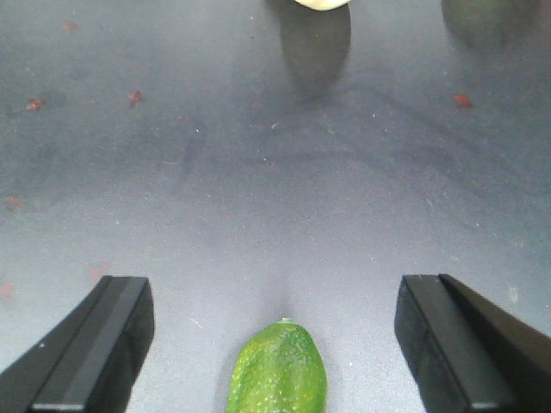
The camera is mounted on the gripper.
From the viewpoint of this photo, the spot at (540,38) is 342 mm away.
In this image, the depth of the spot at (383,43) is roughly 339 mm.
The direct distance between the spot at (406,99) and the spot at (447,324) works out to 255 mm.
Seen from the camera, of the spot at (246,256) and the spot at (406,99) the further one is the spot at (406,99).
